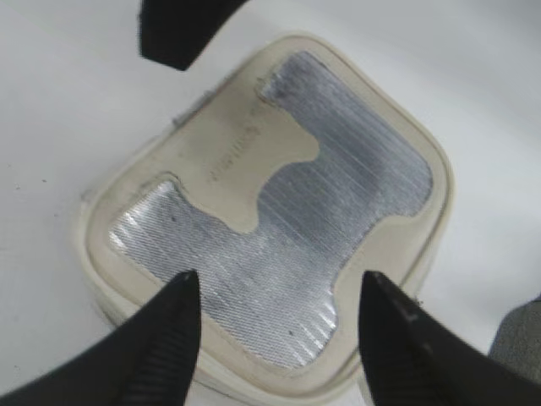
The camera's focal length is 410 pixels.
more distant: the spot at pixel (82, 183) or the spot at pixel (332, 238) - The spot at pixel (82, 183)
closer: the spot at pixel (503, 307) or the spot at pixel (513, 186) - The spot at pixel (503, 307)
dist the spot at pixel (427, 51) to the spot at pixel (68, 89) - 0.373m
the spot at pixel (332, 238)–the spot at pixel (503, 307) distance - 0.239m
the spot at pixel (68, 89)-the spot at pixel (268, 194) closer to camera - The spot at pixel (268, 194)
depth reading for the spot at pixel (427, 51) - 0.469m
